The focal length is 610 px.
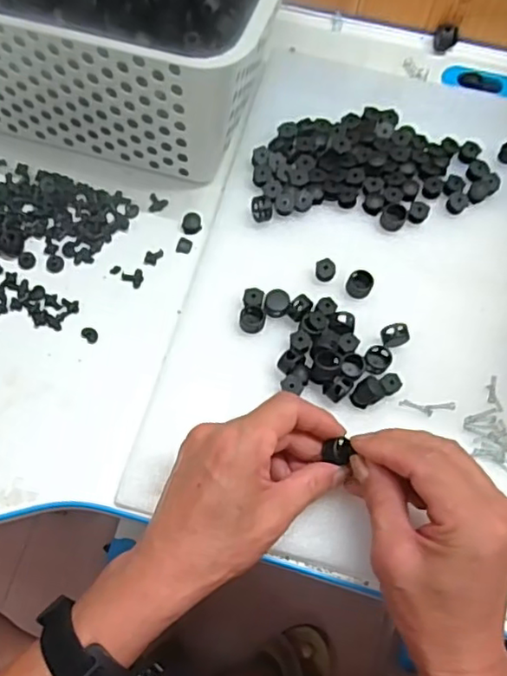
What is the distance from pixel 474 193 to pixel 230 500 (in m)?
0.296

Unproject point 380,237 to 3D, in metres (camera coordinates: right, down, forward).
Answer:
(0.086, -0.064, 0.463)

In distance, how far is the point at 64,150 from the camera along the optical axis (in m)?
0.482

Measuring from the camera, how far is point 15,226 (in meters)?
0.451

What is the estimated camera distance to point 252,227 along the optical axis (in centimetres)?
45.8

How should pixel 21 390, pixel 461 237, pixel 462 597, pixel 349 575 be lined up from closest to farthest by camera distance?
pixel 462 597, pixel 349 575, pixel 21 390, pixel 461 237

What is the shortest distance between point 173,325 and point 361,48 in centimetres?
28.9

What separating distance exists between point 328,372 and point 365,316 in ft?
0.177

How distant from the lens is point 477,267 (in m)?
0.459

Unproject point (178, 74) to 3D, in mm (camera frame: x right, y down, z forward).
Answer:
(-48, -148, 393)

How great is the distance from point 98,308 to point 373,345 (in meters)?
0.190

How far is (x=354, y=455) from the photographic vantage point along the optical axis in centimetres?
35.0

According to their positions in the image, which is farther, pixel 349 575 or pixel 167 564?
pixel 349 575

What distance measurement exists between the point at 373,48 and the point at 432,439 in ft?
1.179

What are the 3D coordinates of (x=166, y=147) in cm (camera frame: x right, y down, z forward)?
(-6.3, -12.6, 45.2)

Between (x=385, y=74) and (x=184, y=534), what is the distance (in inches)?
16.08

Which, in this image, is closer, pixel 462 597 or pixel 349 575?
pixel 462 597

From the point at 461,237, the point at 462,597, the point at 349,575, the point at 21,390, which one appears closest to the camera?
the point at 462,597

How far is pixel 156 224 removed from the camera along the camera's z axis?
0.465 meters

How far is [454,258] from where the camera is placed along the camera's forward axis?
460mm

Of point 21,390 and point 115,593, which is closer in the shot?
point 115,593

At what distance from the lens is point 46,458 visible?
1.231ft

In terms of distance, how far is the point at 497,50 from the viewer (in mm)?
567
